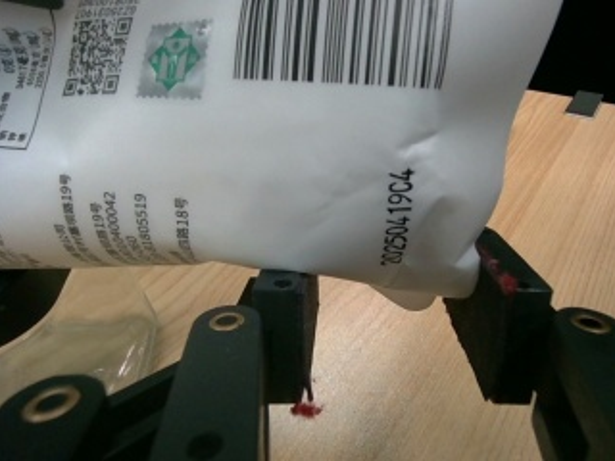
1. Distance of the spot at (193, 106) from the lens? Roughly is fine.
0.07 meters
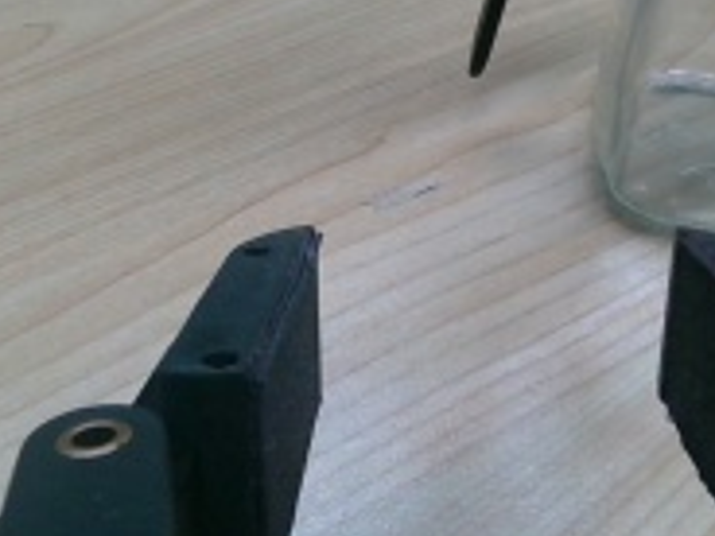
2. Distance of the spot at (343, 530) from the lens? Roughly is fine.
0.14 meters
